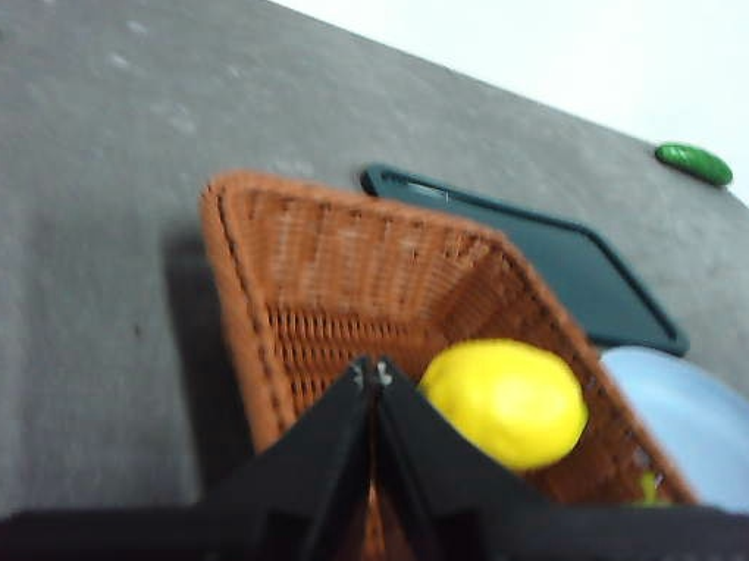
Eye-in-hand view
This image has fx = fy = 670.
(1) If this photo were flipped vertically, would the lemon appear on the left or right side of the gripper?
Solution: Right
(2) Compared with the left side of the image, does the right side show less or more of the lemon?
Solution: More
